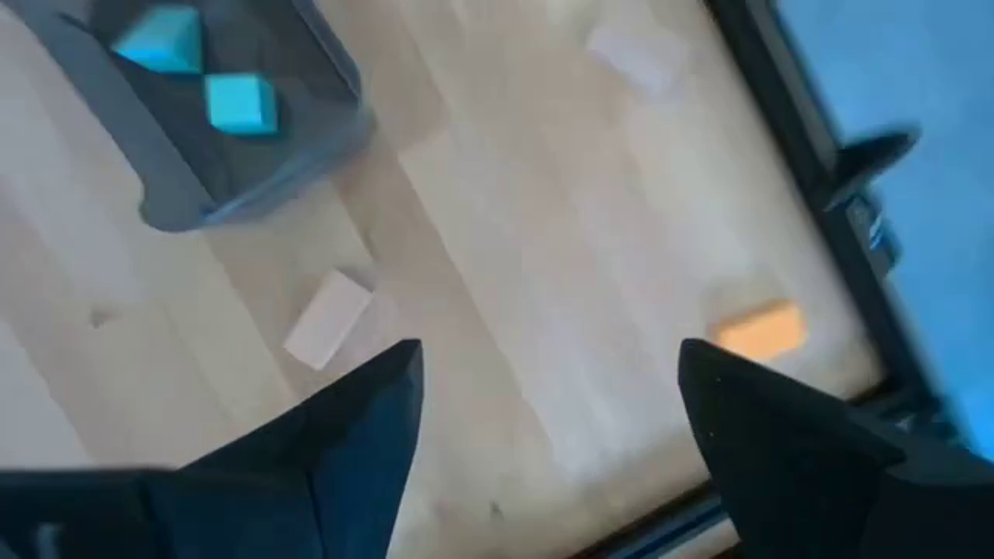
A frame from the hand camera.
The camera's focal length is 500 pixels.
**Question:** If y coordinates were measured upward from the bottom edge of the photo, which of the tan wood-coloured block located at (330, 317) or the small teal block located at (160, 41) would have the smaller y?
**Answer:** the tan wood-coloured block

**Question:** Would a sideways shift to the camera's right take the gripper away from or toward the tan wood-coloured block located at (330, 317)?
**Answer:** away from

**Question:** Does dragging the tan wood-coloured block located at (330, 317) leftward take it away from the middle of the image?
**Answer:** yes

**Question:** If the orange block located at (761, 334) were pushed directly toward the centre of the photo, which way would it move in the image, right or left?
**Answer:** left

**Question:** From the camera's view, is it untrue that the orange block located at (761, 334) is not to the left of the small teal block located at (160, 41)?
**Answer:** no

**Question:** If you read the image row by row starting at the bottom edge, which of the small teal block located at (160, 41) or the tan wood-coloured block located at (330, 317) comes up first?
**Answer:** the tan wood-coloured block

